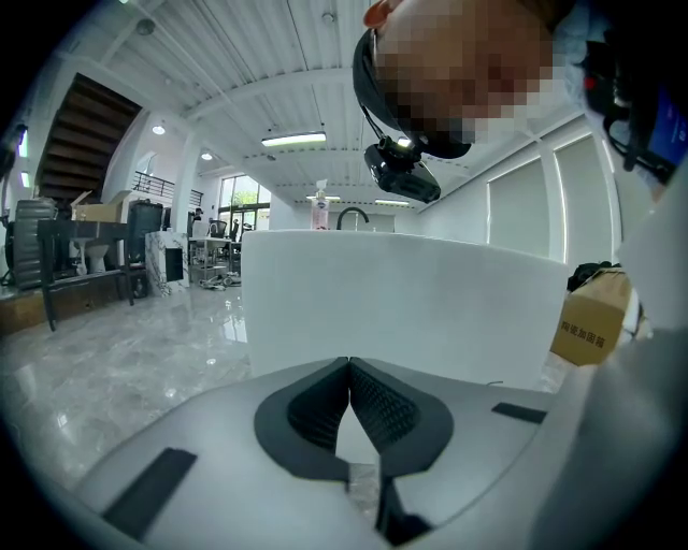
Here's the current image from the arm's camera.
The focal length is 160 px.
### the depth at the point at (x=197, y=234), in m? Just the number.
2.58

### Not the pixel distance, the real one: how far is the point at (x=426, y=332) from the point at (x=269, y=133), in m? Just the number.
3.93

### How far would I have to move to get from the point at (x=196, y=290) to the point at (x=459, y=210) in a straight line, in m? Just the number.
5.95

